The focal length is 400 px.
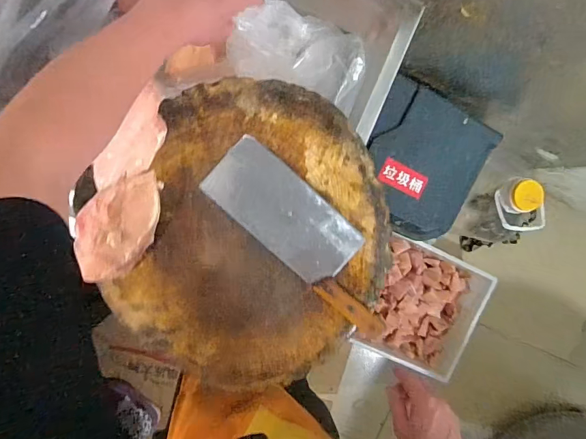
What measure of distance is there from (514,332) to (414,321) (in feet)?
2.127

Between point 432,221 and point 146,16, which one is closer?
point 146,16

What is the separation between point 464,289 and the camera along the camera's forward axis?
1.372 meters

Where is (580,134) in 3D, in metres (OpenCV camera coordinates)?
(0.746, -0.220, 1.033)

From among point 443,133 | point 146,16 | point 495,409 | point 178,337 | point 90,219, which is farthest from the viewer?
point 495,409

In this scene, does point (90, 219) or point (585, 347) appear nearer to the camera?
point (90, 219)

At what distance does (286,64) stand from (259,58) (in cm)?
4.9

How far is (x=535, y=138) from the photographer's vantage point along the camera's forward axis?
1.157 metres

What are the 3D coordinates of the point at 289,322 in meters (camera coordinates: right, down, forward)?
(-0.005, 0.151, 0.582)

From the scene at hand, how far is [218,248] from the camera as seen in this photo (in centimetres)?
56.5

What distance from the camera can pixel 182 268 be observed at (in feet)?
1.846

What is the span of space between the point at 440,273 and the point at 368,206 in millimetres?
890

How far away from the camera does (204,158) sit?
0.555 metres

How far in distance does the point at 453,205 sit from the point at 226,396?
75.8 cm

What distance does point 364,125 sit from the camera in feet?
2.185

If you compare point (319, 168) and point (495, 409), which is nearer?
point (319, 168)

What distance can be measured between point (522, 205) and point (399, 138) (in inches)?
13.94

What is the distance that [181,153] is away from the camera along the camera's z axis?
55.1 centimetres

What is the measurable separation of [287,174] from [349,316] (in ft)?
0.716

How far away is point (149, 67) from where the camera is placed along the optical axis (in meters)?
0.414

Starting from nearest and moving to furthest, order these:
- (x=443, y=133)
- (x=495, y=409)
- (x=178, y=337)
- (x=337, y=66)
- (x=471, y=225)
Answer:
(x=178, y=337) < (x=337, y=66) < (x=443, y=133) < (x=495, y=409) < (x=471, y=225)

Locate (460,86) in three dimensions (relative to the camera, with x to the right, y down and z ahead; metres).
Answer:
(0.403, -0.319, 0.958)

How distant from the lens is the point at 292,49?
0.659m
